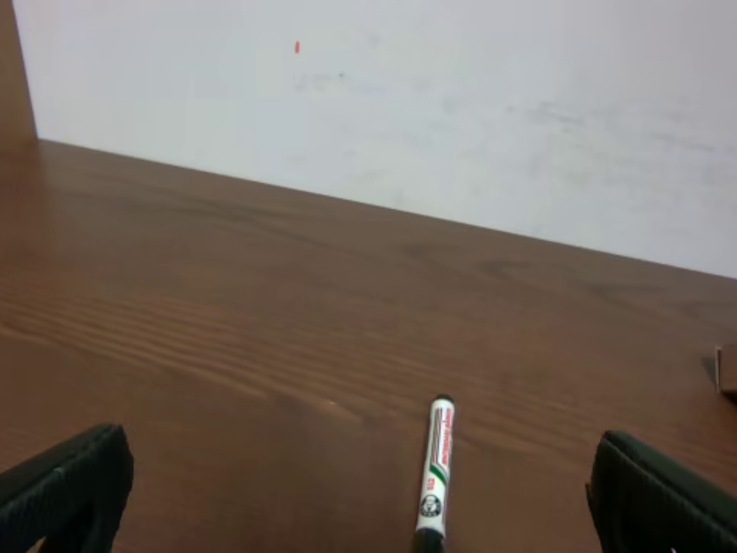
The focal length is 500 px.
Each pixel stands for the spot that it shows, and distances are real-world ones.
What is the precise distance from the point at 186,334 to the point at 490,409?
0.766 ft

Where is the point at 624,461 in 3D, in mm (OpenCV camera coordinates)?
(44, 32, 86)

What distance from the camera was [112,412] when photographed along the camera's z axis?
1.009ft

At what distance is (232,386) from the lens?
1.116 feet

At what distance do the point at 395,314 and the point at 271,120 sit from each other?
1.078ft

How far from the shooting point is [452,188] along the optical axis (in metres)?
0.610

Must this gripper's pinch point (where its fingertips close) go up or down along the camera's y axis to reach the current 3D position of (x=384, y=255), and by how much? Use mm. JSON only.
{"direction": "up", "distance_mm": 56}

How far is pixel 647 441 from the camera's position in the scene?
344 millimetres

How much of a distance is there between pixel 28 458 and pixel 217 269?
0.754 feet

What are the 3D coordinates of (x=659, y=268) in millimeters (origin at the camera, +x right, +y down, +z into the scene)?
(339, -10, 585)

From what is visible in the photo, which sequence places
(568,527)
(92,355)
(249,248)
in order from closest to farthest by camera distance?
(568,527) < (92,355) < (249,248)

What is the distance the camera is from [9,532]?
0.063 metres

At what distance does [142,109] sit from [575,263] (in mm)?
585

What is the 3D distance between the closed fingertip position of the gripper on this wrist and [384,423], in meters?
0.242

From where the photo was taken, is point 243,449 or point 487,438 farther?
point 487,438

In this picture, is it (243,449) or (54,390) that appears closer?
(243,449)

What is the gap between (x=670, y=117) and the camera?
0.519 m

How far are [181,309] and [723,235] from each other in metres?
0.579

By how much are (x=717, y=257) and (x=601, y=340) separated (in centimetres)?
24.9

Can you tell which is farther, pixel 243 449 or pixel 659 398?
pixel 659 398

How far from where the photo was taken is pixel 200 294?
1.409 feet

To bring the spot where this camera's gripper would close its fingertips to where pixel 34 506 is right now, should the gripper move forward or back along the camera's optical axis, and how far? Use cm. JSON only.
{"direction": "back", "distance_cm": 2.8}

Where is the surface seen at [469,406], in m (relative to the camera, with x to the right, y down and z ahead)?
(0.070, 0.091, 0.352)

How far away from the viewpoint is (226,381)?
34.2 cm

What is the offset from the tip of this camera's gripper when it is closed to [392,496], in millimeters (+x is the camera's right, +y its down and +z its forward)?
(16, 90, 186)

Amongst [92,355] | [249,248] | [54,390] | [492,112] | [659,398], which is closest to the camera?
[54,390]

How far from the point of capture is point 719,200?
546mm
